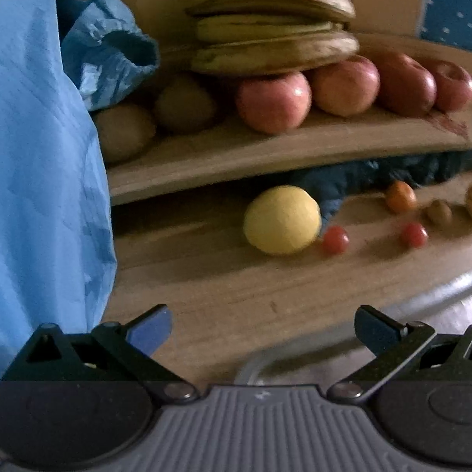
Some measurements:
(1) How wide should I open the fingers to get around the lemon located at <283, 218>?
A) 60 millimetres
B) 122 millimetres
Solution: A
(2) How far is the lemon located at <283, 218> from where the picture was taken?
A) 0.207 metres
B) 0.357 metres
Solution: A
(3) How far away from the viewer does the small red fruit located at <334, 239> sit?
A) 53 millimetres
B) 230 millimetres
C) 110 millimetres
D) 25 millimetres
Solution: B
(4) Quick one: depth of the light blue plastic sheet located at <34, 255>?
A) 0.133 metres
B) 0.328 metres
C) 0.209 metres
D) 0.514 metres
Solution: A
